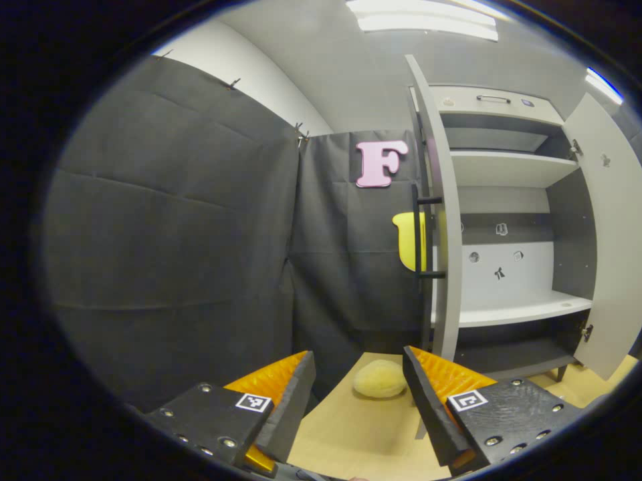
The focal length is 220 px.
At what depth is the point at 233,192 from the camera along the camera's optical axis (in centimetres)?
82.6

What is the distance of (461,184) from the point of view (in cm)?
59.7

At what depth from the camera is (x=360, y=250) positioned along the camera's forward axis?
1.007 m

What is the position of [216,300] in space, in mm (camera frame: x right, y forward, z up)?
(-397, 701, -244)

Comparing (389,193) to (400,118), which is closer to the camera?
(389,193)

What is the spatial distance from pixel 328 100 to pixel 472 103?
2.482 meters

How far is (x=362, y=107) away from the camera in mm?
2325

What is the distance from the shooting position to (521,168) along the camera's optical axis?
15.16 inches

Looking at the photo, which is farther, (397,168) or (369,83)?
(369,83)

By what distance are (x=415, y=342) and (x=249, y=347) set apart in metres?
0.765

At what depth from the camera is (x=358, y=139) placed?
118.8 centimetres

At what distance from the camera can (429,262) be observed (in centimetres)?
42.3

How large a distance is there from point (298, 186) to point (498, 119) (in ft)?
3.461

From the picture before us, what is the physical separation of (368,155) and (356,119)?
2.055m

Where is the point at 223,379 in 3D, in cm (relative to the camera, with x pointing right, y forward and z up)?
(-41.8, 60.8, -60.5)

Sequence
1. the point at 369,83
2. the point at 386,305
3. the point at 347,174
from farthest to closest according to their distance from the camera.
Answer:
the point at 369,83 → the point at 347,174 → the point at 386,305

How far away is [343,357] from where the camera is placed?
3.148 feet

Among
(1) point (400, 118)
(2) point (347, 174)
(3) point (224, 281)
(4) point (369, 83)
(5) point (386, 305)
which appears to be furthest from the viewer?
(1) point (400, 118)

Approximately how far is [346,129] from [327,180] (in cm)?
233.4

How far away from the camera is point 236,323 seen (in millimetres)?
750

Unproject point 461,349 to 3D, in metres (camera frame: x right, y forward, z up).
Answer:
(0.450, 0.513, -0.423)

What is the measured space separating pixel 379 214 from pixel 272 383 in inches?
39.60
